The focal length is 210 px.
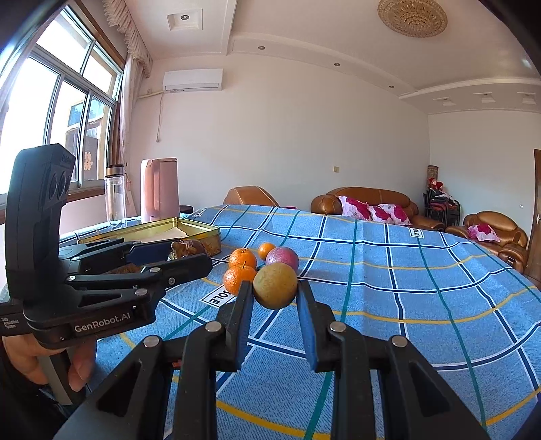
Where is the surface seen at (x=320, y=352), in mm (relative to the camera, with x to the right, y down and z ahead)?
(18, 45, 67)

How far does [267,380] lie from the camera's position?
0.447 feet

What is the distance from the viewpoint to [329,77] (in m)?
2.488

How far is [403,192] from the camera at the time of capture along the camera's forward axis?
3.299 metres

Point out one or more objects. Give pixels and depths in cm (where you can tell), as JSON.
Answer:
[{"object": "yellow-green round fruit", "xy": [275, 285], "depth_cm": 10.9}, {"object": "clear bottle", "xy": [115, 195]}, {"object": "pink kettle", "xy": [160, 190], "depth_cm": 53.9}]

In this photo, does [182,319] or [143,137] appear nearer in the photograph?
[182,319]

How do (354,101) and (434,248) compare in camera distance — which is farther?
(354,101)

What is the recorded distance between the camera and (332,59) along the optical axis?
2.153m

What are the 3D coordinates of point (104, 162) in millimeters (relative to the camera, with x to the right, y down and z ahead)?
(-1901, -791, 1663)

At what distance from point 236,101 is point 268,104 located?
443 millimetres

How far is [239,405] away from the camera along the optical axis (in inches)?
4.34

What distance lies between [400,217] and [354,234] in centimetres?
269.5

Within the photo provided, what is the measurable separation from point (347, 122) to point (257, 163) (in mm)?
1596

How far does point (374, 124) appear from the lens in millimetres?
2864

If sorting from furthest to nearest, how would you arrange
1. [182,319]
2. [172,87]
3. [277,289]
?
[172,87] → [182,319] → [277,289]

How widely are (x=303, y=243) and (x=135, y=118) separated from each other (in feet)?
9.499

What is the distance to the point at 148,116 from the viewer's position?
205.1cm

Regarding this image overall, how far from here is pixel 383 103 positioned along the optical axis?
2809 mm
